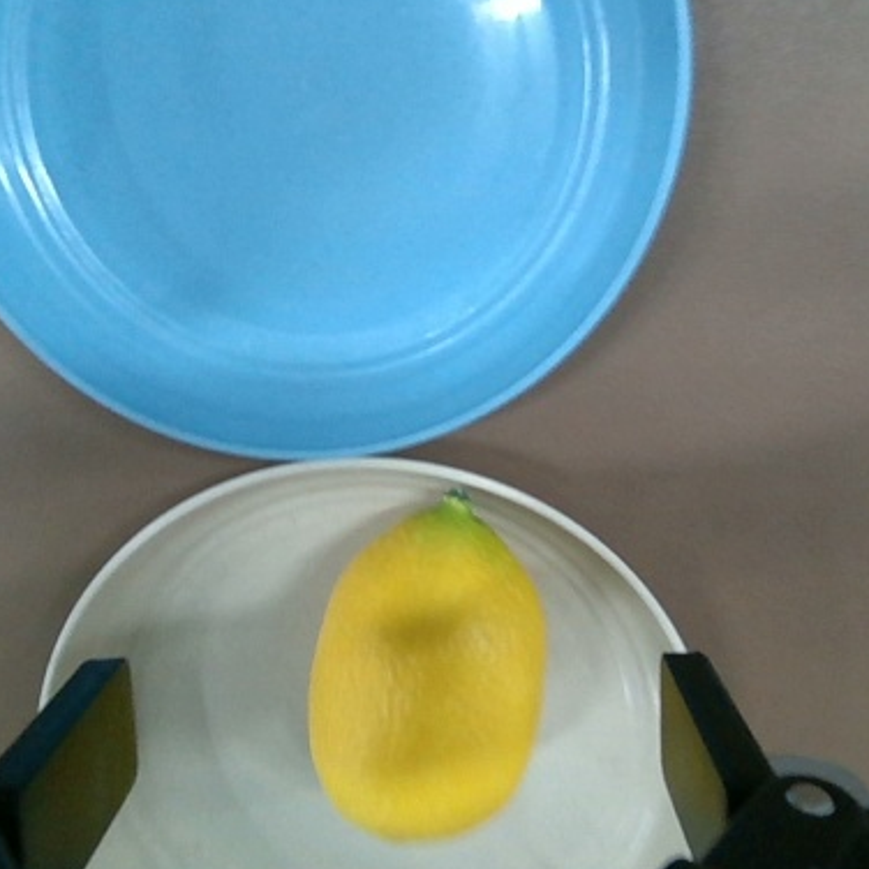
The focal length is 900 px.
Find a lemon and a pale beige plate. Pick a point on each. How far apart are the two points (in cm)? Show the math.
Lemon: at (426, 678), depth: about 21.4 cm
Pale beige plate: at (190, 629), depth: about 27.2 cm
Difference across the image: about 7.4 cm
Depth difference = 27.2 - 21.4 = 5.8 cm
Distance = sqrt(difference across the image^2 + depth difference^2) = sqrt(7.4^2 + 5.8^2) = 9.4 cm
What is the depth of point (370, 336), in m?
0.250
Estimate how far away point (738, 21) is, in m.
0.240
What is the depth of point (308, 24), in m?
0.236
